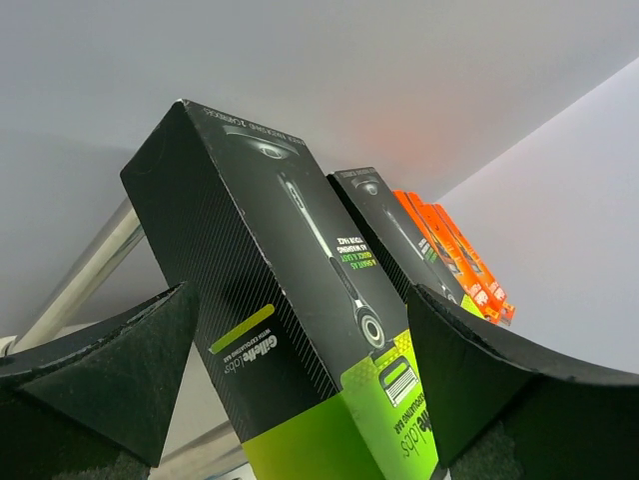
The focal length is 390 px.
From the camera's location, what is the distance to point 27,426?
0.200ft

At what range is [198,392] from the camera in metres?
0.485

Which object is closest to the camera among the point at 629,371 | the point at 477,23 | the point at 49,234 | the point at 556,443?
the point at 556,443

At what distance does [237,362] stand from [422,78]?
32.1 cm

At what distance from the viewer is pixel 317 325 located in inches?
5.81

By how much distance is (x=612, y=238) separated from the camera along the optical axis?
0.600m

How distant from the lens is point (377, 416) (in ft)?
0.471

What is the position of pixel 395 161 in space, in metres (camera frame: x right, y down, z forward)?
(0.099, -0.105, 0.497)

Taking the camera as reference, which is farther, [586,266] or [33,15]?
[586,266]

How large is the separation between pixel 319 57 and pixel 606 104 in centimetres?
56.3

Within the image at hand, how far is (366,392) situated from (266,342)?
42 mm

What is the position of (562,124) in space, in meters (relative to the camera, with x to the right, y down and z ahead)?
(0.401, -0.196, 0.636)

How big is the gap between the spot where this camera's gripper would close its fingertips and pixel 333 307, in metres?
0.020

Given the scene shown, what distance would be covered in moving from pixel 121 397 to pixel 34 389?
3.0 cm

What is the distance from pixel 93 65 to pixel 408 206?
361 mm

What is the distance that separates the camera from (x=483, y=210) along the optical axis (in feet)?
2.292

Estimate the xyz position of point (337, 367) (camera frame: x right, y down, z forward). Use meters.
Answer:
(0.007, 0.045, 0.142)

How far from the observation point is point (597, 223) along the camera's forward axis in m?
0.610

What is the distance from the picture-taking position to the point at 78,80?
20.6 centimetres

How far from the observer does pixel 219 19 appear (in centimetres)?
21.5

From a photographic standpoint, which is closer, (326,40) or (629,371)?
(326,40)

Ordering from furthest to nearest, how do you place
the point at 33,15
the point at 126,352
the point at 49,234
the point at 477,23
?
the point at 477,23 → the point at 49,234 → the point at 33,15 → the point at 126,352

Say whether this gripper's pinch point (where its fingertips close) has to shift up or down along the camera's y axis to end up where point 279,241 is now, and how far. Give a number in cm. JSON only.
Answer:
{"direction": "up", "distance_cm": 1.8}

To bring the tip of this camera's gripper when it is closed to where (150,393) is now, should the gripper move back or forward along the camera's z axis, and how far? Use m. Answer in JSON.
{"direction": "back", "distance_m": 0.044}

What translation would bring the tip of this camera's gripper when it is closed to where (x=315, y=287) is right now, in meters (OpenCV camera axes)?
(0.004, 0.000, 0.012)

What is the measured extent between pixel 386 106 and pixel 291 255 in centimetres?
26.7

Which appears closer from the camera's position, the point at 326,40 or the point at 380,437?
the point at 380,437
